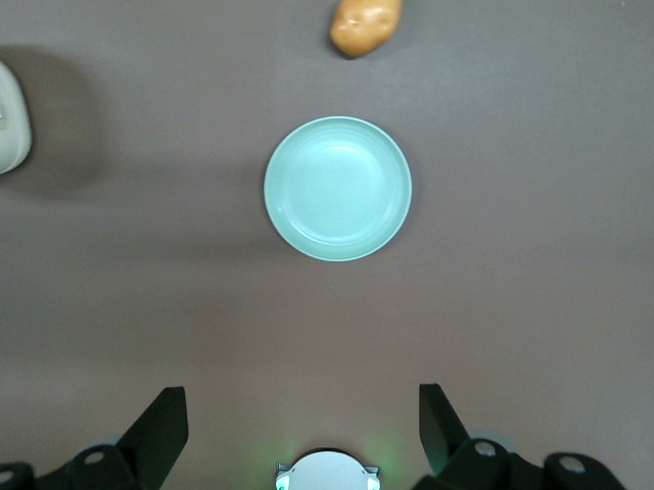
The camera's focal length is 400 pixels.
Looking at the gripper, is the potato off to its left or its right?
right
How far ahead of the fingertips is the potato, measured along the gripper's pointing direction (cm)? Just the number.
32.6
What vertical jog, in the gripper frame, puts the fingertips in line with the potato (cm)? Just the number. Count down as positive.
-26.5
